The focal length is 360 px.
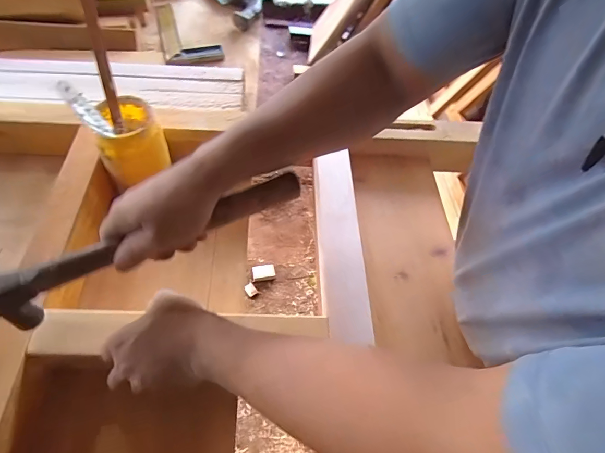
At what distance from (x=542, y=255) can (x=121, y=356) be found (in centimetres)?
37.1

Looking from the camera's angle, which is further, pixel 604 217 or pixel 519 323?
pixel 519 323

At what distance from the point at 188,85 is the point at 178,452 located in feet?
1.911

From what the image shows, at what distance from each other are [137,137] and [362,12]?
1721 millimetres

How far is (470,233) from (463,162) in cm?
27.8

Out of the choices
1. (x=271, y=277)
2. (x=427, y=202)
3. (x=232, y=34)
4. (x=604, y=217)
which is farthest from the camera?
(x=271, y=277)

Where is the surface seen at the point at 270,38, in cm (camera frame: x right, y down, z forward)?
(-20.3, -116.5, 219.3)

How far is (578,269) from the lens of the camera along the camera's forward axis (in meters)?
0.230

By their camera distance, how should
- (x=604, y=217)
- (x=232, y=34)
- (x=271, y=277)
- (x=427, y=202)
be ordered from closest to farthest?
(x=604, y=217) → (x=427, y=202) → (x=232, y=34) → (x=271, y=277)

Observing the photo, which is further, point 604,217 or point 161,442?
point 161,442

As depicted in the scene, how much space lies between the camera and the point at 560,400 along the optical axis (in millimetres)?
164

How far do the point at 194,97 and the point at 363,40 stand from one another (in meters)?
0.369

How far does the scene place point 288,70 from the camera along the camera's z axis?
204.7 centimetres

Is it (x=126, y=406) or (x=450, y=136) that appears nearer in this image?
(x=126, y=406)

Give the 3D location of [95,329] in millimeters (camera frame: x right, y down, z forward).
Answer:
(-231, 115, 375)

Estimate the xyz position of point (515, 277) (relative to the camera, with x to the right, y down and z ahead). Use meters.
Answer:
(0.168, 0.041, 0.307)

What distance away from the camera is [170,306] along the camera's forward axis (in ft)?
1.170

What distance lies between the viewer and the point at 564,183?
0.251 m

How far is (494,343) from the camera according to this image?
1.136 ft

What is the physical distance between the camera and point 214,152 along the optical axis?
0.325 metres

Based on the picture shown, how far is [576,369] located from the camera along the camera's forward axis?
17.1cm

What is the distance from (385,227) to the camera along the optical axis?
1.800 ft

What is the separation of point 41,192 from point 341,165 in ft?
1.573
